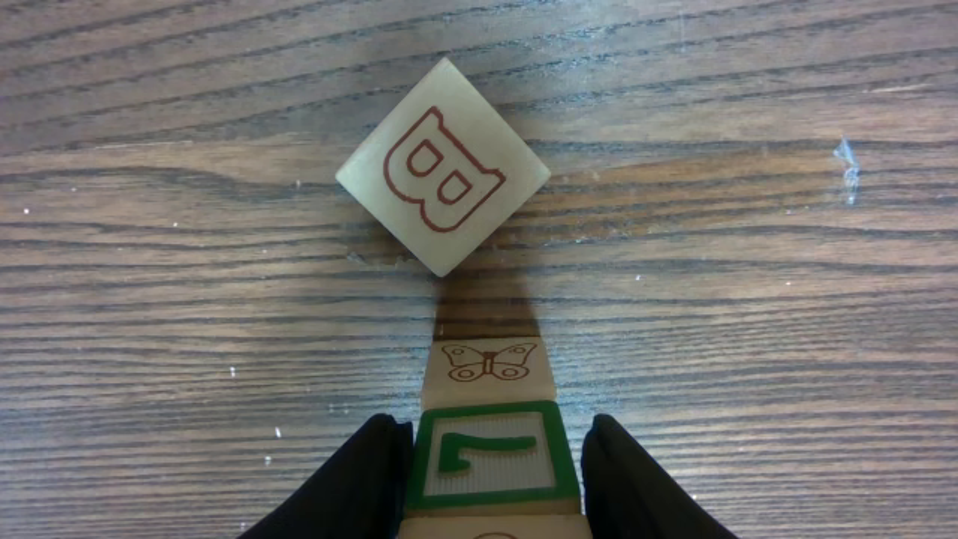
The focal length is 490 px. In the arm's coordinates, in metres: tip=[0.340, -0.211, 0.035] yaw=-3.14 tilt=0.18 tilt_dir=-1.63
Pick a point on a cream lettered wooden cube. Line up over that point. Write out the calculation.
Cream lettered wooden cube: at (443, 171)
Where the gripper would land: (475, 442)
Gap right in the image ≈ -0.006 m
Gap up in the image ≈ 0.051 m
Image right, in the arm's axes = (cos(yaw), sin(yaw)) = (cos(-3.14), sin(-3.14)) = (-1.000, -0.002)
Image up, in the arm's axes = (-sin(yaw), cos(yaw)) = (0.002, -1.000)
Move = gap right · image right + gap up · image up = -0.006 · (-1.000, -0.002) + 0.051 · (0.002, -1.000) = (0.006, -0.051) m
Target = tip + move = (0.340, -0.211) + (0.006, -0.051) = (0.346, -0.262) m
Length of the move = √(0.006² + (-0.051)²) = 0.051 m
Lined up before the move (within 0.02 m)? 0.051 ≥ 0.02, so no
